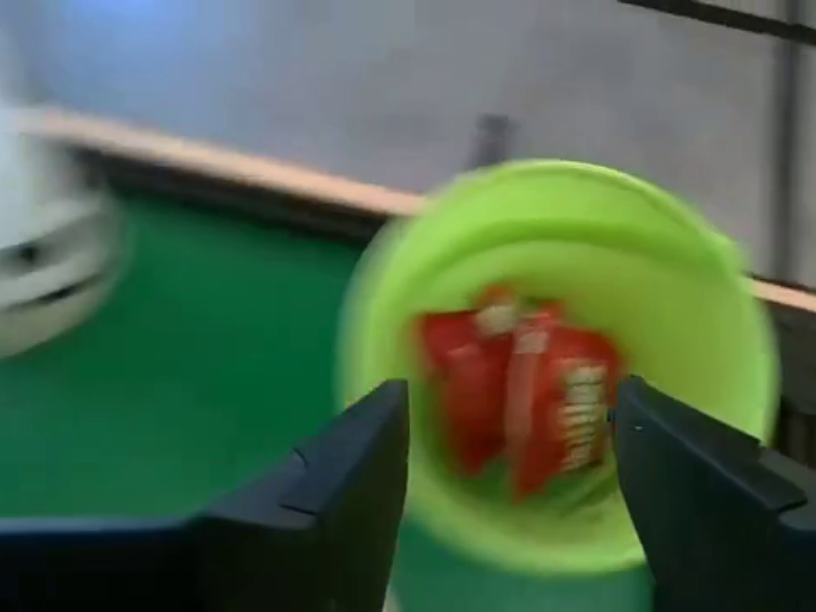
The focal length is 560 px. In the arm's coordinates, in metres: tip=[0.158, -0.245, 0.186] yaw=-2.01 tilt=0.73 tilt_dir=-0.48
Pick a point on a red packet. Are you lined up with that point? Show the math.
Red packet: at (565, 362)
Going straight down, the gripper lands at: (475, 472)
Gap right in the picture ≈ 0.039 m
Gap up in the picture ≈ 0.044 m
Picture right, in the arm's axes = (cos(yaw), sin(yaw)) = (cos(-2.01), sin(-2.01)) = (-0.425, -0.905)
Picture up, in the arm's axes = (-sin(yaw), cos(yaw)) = (0.905, -0.425)
Move = gap right · picture right + gap up · picture up = 0.039 · (-0.425, -0.905) + 0.044 · (0.905, -0.425) = (0.023, -0.054) m
Goal = tip + move = (0.158, -0.245) + (0.023, -0.054) = (0.181, -0.299) m
Distance to move = √(0.023² + (-0.054)²) = 0.059 m
Lined up (within 0.02 m)? 0.059 ≥ 0.02, so no
